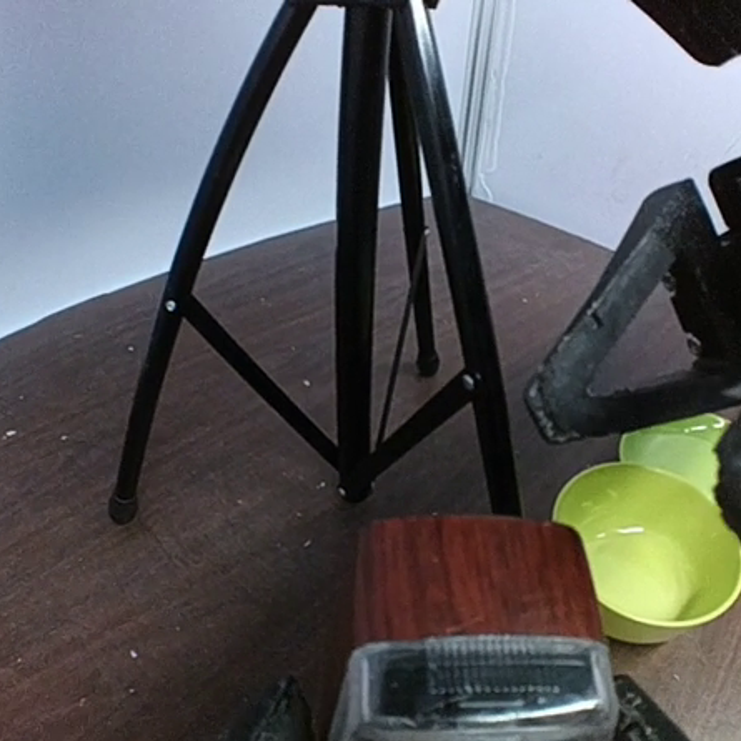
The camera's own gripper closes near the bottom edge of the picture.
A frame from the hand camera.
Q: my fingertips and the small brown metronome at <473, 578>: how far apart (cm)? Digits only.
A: 3.3
